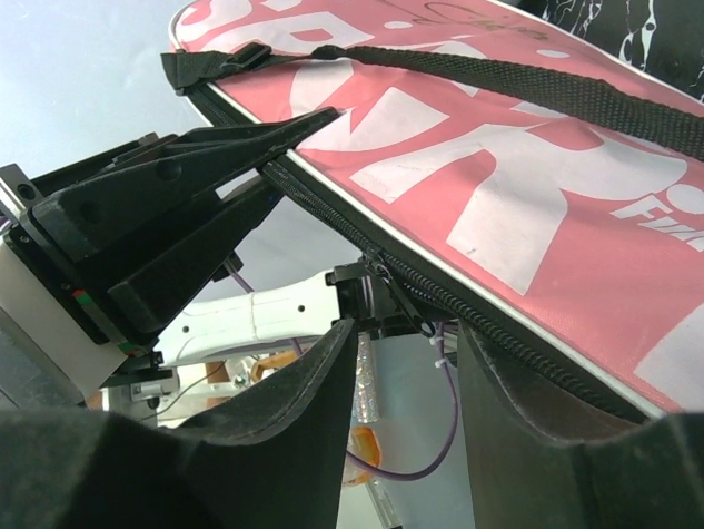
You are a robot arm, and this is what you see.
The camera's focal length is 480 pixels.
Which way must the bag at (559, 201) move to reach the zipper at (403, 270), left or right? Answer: left
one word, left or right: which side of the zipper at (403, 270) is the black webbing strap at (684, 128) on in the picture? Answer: right
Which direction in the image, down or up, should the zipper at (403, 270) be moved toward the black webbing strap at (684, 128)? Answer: up
